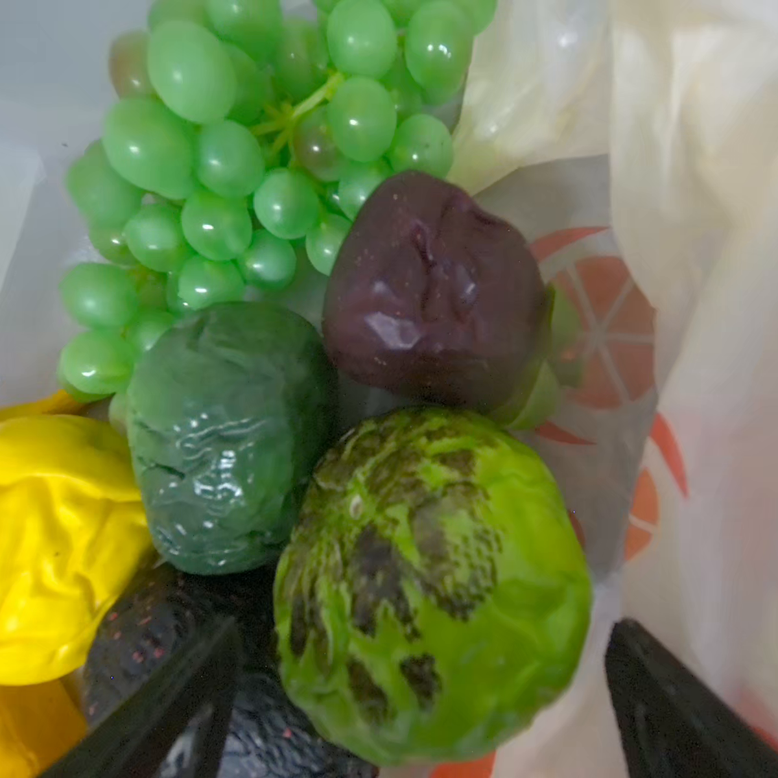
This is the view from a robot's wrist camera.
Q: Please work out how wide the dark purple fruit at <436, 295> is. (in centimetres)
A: 5.2
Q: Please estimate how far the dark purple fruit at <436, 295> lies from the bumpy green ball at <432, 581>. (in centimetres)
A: 5.5
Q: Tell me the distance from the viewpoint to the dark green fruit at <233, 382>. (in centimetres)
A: 10.8
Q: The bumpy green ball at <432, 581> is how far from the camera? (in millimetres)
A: 77
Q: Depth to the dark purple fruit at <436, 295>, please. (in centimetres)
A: 9.7
